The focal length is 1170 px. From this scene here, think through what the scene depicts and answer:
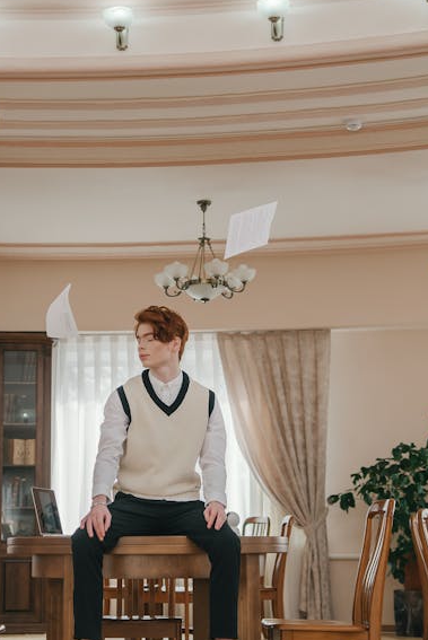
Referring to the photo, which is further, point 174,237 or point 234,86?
point 174,237

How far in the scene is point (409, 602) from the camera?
924cm

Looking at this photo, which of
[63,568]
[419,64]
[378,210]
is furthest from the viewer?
[378,210]

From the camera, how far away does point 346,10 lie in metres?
5.79

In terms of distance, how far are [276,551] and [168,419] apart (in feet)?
2.06

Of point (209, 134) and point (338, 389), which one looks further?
point (338, 389)

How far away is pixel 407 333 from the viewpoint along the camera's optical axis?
32.9 ft

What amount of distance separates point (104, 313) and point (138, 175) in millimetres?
2427

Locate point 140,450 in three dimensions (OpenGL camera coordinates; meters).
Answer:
(-0.26, -0.46, -4.10)

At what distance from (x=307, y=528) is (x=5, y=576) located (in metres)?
2.52

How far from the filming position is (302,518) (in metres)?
9.75

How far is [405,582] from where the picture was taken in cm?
916

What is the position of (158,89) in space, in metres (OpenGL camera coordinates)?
(-0.28, 1.18, -5.94)

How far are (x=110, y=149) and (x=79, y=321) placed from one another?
3.17 meters

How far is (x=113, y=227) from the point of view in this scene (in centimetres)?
901

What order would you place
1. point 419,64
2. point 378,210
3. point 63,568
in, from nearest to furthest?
point 63,568
point 419,64
point 378,210

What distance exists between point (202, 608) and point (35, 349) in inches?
215

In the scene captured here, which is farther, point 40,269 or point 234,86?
point 40,269

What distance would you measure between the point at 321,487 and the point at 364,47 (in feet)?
16.4

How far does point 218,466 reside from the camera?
4094 millimetres

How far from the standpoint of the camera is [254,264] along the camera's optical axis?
9.86m

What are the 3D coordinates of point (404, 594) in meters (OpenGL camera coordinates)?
(1.50, -2.16, -9.30)

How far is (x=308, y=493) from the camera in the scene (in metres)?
9.79
